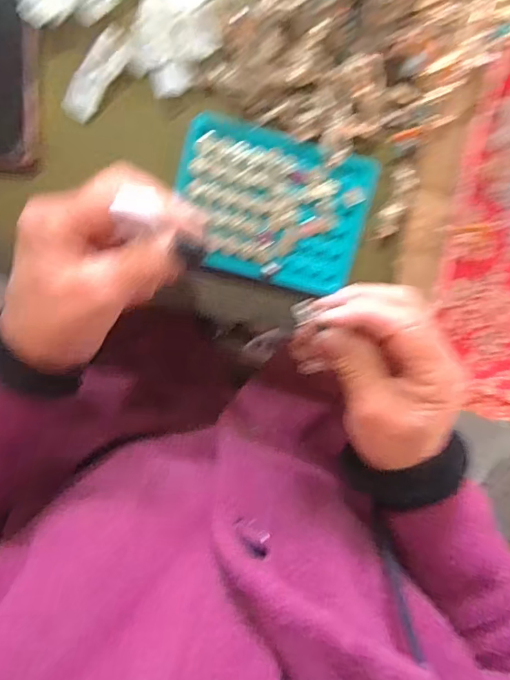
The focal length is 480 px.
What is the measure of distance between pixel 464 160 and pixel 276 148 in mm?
134

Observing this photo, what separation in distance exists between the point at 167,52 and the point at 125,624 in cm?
34.0

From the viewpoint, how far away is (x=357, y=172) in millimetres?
333

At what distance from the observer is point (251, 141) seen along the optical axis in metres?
0.332

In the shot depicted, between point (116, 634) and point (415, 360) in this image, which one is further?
point (415, 360)

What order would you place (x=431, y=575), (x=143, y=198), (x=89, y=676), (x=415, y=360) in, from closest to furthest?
(x=89, y=676) < (x=143, y=198) < (x=415, y=360) < (x=431, y=575)

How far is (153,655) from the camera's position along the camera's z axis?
0.217 m

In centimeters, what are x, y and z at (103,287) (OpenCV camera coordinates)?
(-7.7, -2.7, 24.6)

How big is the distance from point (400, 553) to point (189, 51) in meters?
0.363

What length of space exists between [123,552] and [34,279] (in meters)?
0.150

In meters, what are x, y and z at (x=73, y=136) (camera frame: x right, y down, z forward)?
(-0.128, -0.143, 0.339)

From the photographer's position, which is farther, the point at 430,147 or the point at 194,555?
the point at 430,147

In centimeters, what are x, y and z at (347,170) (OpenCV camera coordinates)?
(6.4, -11.7, 33.3)

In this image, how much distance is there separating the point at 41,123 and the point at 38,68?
35 mm

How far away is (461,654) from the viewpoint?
28.5 centimetres

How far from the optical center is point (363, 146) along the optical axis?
341mm

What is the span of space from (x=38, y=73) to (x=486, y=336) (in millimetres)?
366

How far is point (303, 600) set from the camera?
0.221 metres

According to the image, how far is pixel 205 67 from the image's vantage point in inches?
12.81

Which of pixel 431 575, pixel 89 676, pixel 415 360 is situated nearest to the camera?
pixel 89 676

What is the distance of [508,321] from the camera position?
1.167 ft

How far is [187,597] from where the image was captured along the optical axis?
0.811 feet
